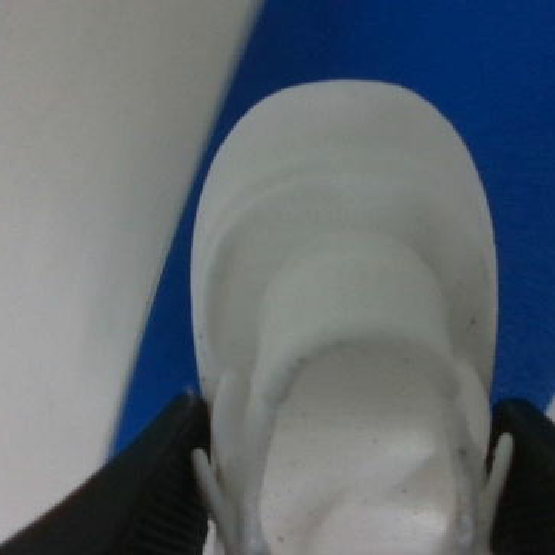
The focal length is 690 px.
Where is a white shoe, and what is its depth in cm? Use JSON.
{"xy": [344, 261], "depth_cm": 13.6}
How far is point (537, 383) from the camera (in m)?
0.17
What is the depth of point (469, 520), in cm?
12.0
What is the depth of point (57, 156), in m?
0.17
